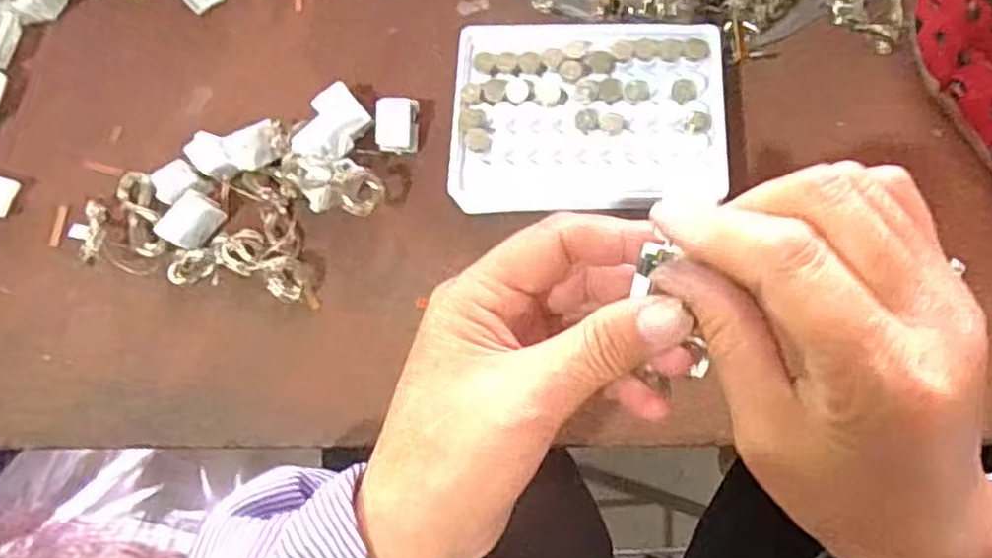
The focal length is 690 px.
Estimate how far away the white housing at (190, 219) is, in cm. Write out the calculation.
Opposite edges: (212, 199), (170, 244)
Actual size ≈ 3.0 cm
Apparent size = √((212 - 170)² + (244 - 199)²) = 62 px
Distance = focal length · actual size / apparent size = 690 · 3.0 / 62 = 33.4 cm
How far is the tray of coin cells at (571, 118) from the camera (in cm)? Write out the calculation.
Opposite edges: (451, 118), (725, 118)
Actual size ≈ 13.5 cm
Apparent size = 725 - 451 = 274 px
Distance = focal length · actual size / apparent size = 690 · 13.5 / 274 = 34.0 cm
